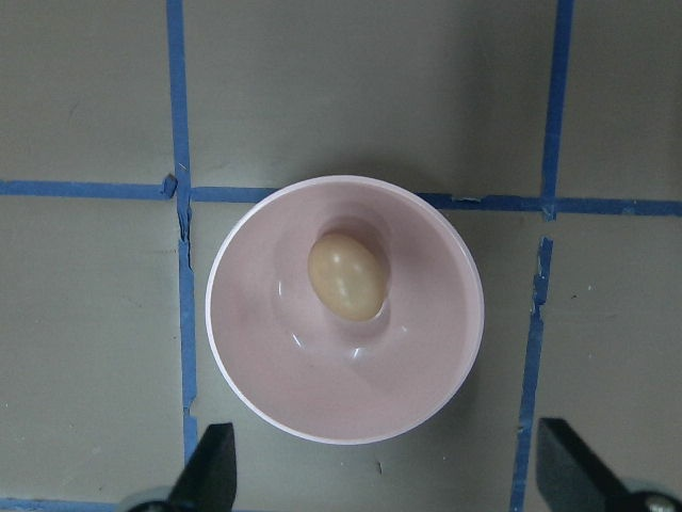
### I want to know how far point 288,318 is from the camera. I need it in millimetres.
321mm or so.

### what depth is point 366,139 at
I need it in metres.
Roughly 0.31m.

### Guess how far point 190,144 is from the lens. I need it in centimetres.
About 31cm.

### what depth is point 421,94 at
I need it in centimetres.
Point 421,94 sits about 30cm away.

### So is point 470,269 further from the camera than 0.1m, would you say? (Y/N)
Y.

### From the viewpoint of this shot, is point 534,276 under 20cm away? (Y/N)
N.

